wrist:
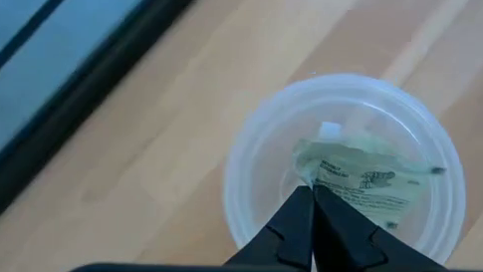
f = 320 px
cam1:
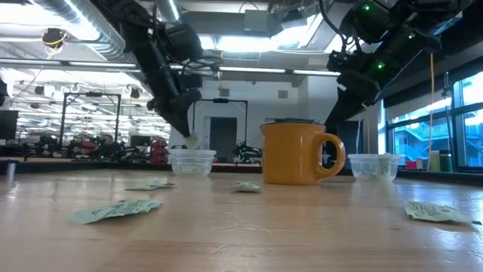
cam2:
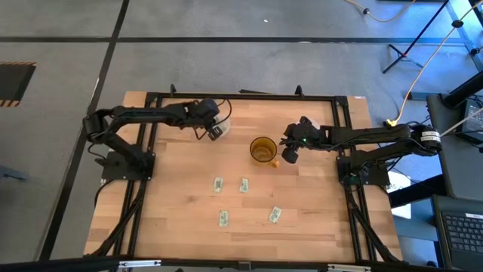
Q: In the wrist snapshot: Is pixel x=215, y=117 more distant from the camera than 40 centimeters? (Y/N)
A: N
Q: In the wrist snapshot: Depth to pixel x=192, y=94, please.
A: Approx. 22.9 centimeters
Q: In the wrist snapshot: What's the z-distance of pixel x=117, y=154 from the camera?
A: Approx. 22.9 centimeters
